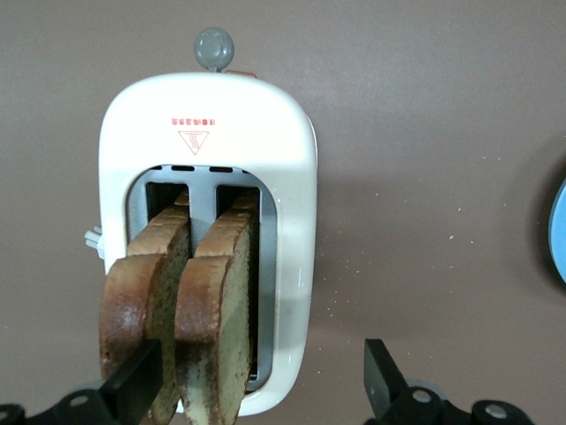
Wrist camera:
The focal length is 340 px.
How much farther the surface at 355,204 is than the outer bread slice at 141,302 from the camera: 210 millimeters.
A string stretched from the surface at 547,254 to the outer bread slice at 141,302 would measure 397 millimeters.
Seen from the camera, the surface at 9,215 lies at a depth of 375 millimeters.
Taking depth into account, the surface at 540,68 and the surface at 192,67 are 328 millimeters apart.
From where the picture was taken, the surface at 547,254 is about 356 millimeters away.
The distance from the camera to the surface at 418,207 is 352 millimeters.
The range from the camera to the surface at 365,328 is 387 millimeters.
